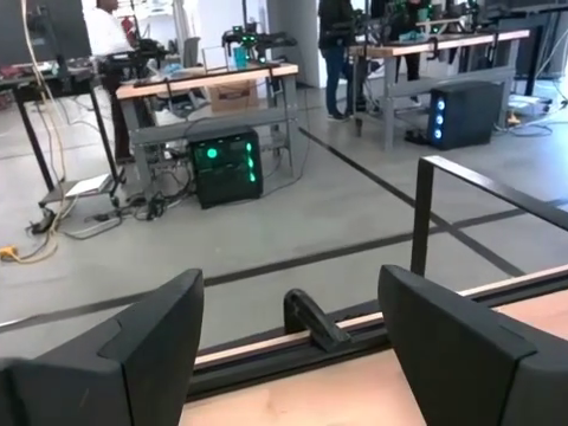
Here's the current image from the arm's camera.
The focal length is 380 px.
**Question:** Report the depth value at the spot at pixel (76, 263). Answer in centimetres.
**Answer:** 212.7 centimetres.

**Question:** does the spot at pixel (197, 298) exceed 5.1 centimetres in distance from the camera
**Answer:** Yes.

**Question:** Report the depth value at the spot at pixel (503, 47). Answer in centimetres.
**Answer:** 327.0 centimetres.

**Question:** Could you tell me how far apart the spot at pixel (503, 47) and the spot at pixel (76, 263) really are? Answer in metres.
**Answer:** 3.601 metres.

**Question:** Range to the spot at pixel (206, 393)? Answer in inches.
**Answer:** 12.0 inches.

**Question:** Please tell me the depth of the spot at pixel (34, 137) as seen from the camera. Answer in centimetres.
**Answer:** 281.8 centimetres.

